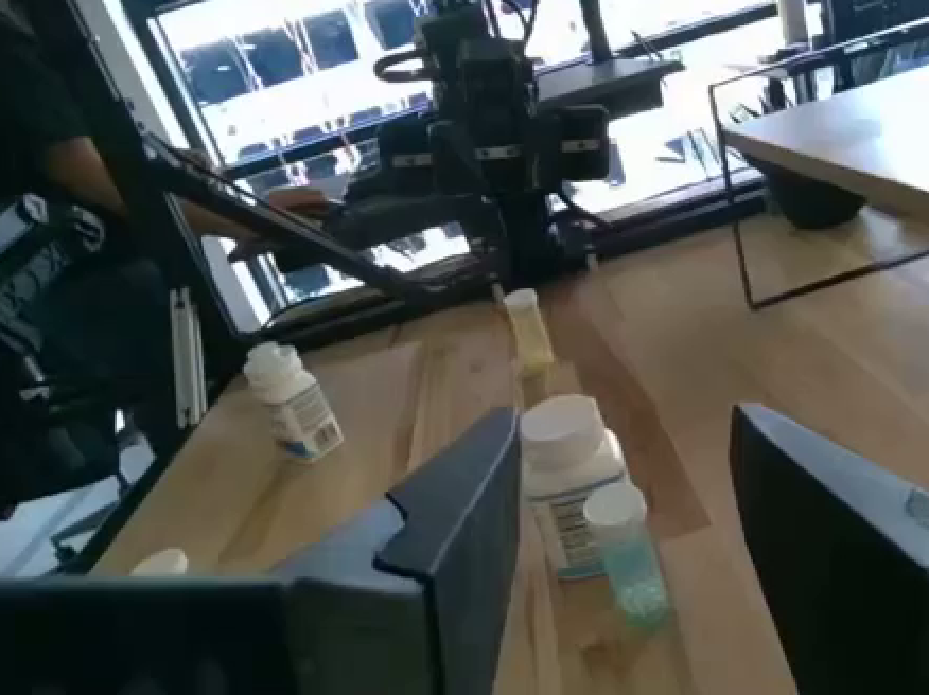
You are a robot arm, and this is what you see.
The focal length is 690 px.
### After rotating the picture half a turn, is the white cap at (x=565, y=422) on the right or left of the white labelled bottle at (x=287, y=388)?
Left

### To drag a cursor across this photo from the white labelled bottle at (x=287, y=388) to the white cap at (x=565, y=422), which way would you move the mouse, left or right?
Right

